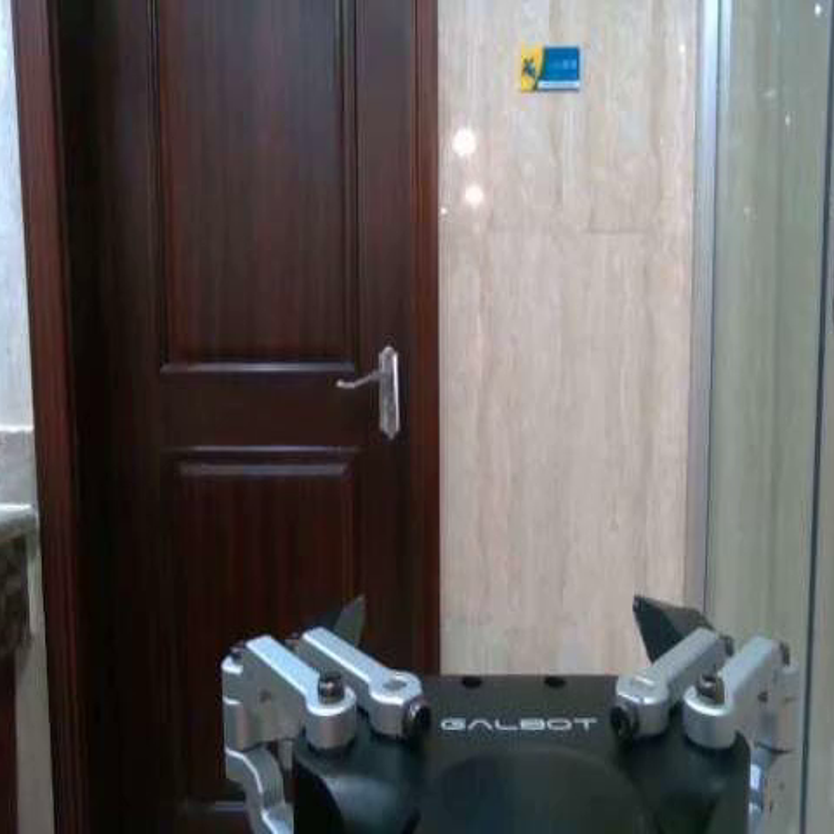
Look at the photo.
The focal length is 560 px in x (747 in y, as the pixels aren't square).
Measured from the camera, the door handle at pixel (x=386, y=377) is 47.7 in away.
The vector from the small sticker at pixel (x=548, y=68) to the door handle at pixel (x=386, y=377) has a length of 22.4 in.
From where the picture was taken, the small sticker is about 43.5 in away.
The estimated length of the small sticker is 4.4 in.
